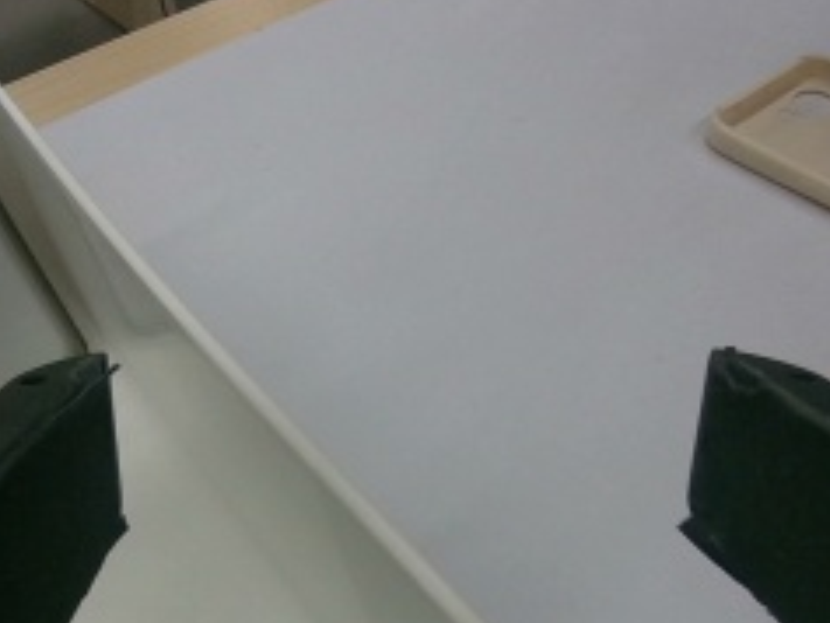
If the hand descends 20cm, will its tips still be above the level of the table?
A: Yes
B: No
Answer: B
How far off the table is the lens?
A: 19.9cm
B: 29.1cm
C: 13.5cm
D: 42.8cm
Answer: A
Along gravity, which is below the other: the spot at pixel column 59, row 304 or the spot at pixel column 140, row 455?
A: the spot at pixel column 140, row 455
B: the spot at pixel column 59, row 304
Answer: A
